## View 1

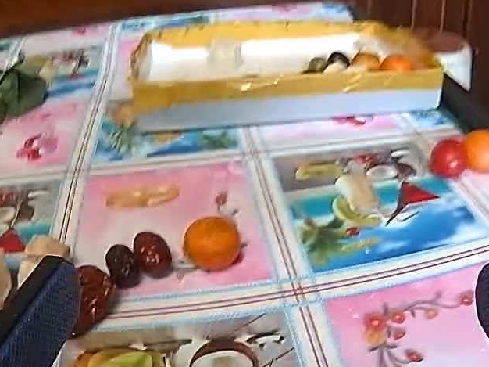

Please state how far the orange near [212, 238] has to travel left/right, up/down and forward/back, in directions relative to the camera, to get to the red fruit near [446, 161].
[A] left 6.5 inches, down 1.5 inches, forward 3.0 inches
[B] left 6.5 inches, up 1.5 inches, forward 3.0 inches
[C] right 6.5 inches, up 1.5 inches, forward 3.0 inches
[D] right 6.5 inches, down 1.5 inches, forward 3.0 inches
C
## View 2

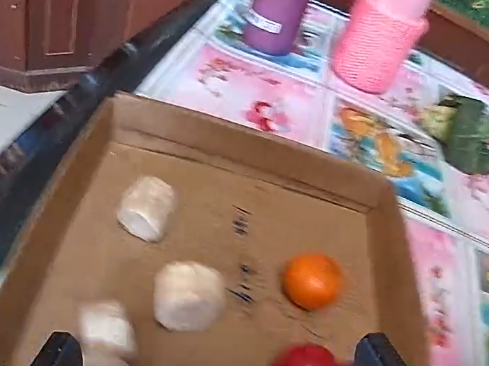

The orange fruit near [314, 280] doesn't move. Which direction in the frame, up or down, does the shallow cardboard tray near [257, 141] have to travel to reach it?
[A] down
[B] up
A
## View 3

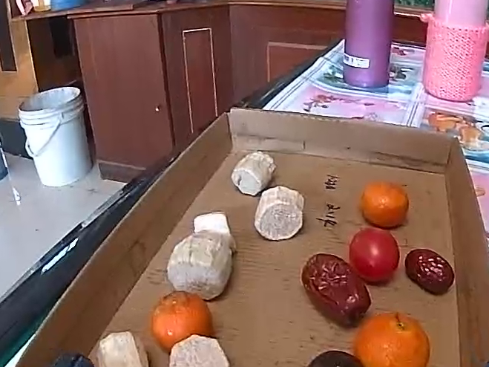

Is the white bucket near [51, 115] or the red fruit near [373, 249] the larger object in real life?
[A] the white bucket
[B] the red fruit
A
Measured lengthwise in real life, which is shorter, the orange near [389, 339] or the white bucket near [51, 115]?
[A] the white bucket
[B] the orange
B
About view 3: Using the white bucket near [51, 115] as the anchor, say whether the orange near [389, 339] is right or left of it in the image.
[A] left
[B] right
B
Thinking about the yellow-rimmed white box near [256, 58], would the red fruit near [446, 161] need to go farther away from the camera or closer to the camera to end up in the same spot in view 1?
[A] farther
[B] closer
A
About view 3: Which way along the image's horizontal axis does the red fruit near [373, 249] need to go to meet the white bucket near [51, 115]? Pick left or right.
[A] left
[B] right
A
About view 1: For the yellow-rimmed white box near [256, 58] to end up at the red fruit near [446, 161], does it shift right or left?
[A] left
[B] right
B
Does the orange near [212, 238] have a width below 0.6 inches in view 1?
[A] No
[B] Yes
A
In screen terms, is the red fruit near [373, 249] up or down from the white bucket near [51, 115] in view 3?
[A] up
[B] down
B
